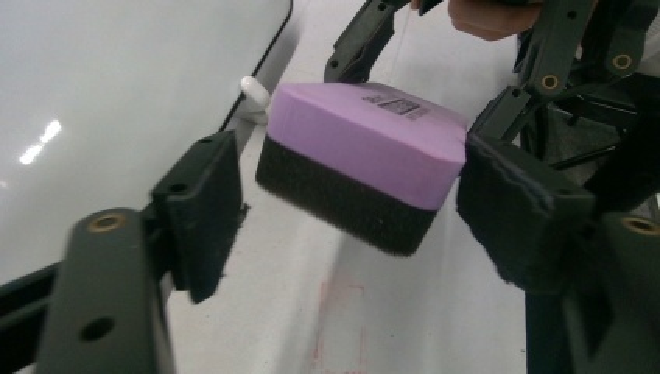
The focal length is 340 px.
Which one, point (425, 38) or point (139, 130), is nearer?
point (139, 130)

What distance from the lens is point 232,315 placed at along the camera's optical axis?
0.17 meters

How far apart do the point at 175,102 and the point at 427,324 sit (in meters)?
0.18

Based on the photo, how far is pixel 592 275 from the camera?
0.209 ft

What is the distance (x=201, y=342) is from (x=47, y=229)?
0.275ft

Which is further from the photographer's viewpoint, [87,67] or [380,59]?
[380,59]

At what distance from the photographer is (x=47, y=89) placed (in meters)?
0.13

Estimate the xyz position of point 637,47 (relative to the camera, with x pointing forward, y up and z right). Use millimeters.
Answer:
(113, 47, 103)

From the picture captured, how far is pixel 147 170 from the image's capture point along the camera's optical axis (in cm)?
16.0

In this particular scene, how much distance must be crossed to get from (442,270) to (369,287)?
0.151ft

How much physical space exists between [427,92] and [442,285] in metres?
0.16

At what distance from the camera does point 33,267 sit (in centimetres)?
12.3

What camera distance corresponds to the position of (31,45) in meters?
0.13

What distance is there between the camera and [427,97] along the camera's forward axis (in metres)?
0.27

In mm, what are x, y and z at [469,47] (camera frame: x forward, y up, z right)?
(309, 129, 128)

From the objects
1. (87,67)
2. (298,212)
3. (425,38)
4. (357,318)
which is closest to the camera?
(87,67)

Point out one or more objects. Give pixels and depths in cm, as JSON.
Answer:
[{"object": "faint red rectangle", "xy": [338, 323], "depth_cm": 17.8}]

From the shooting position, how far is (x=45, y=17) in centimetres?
13.3
